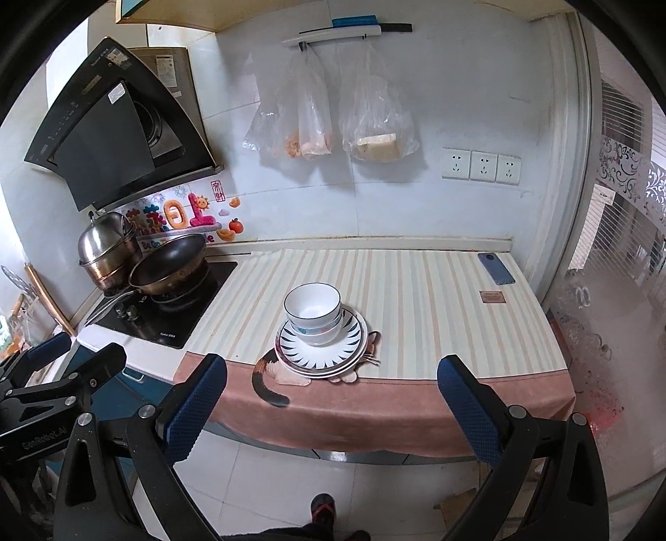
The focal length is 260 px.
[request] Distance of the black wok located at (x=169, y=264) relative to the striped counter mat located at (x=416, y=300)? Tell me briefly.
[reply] Just about 83.6 centimeters.
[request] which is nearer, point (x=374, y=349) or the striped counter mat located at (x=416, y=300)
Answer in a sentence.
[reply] The nearer one is point (x=374, y=349).
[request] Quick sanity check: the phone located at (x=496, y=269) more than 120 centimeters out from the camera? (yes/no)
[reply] no
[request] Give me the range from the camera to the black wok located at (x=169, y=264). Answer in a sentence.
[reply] It's roughly 80.1 centimeters from the lens.
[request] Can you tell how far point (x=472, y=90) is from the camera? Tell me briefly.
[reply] About 46.1 centimeters from the camera.
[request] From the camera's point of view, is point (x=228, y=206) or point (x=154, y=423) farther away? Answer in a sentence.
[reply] It's point (x=228, y=206).
